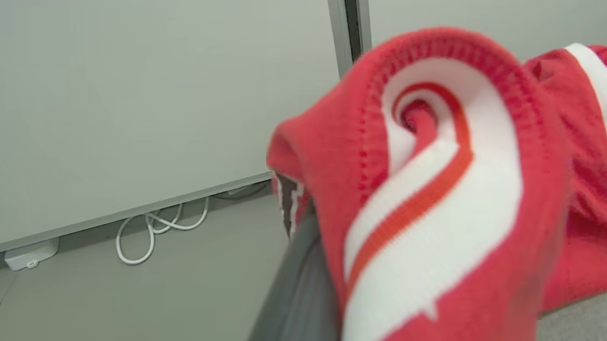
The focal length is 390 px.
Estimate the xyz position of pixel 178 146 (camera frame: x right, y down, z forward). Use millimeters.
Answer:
(-237, -48, 775)

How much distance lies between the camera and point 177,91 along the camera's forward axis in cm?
70.9

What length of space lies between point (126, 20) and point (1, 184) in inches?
15.53

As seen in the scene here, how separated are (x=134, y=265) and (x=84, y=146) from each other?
254 mm

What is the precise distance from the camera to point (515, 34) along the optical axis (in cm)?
72.7

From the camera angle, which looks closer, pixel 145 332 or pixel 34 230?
pixel 145 332

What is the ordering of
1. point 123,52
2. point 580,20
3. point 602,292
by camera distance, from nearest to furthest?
point 602,292 → point 123,52 → point 580,20

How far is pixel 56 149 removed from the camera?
2.432 ft

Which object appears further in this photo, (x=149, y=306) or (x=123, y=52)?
(x=149, y=306)

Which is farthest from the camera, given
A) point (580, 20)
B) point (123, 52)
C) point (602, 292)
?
point (580, 20)

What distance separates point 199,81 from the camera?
704mm

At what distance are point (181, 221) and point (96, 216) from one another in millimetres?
159

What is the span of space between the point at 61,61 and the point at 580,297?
2.458ft

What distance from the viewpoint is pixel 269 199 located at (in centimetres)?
89.6

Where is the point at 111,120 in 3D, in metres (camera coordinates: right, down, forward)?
(-0.337, -0.090, 0.724)

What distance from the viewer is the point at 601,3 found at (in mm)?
702

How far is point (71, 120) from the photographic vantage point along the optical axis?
0.714m

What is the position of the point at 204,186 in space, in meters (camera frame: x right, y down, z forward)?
(-0.203, 0.031, 0.841)

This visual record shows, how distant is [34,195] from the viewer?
79.2 centimetres

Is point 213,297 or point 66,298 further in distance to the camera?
point 66,298

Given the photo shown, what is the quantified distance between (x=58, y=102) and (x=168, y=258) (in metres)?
0.348

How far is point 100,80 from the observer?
67.8 centimetres

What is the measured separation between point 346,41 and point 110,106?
432 millimetres
